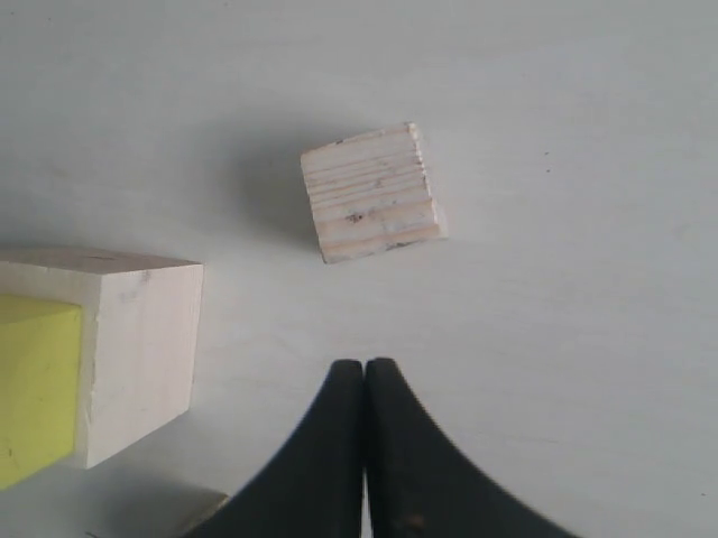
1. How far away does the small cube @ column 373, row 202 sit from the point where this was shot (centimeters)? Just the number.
22.2
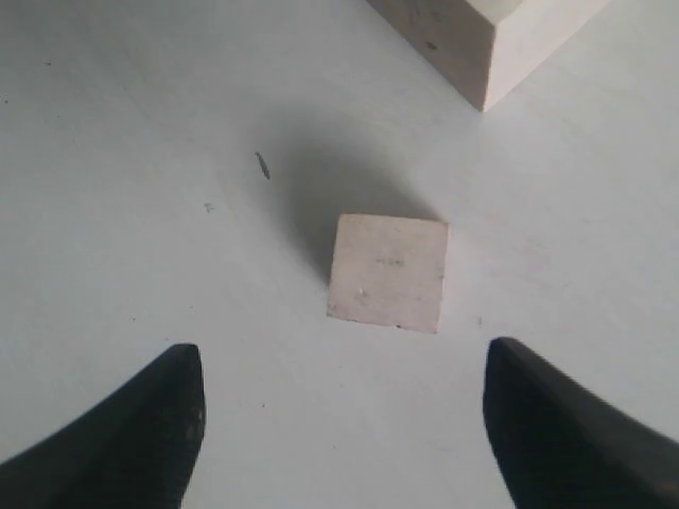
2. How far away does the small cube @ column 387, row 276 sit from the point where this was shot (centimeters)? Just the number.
18.1
